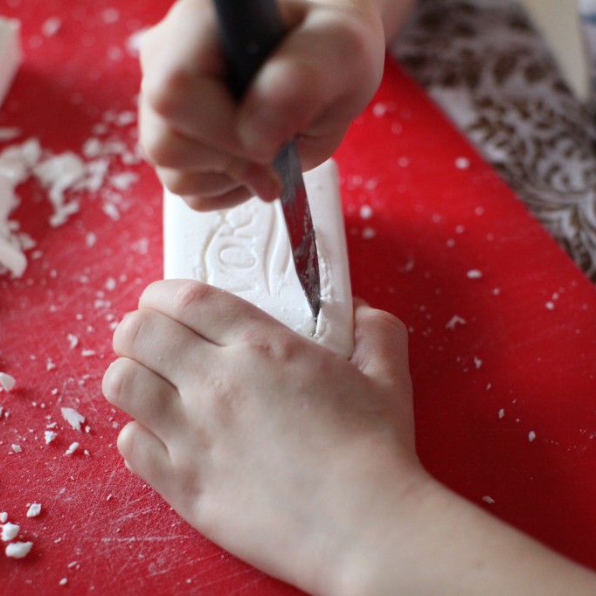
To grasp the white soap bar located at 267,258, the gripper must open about 2.3 inches.
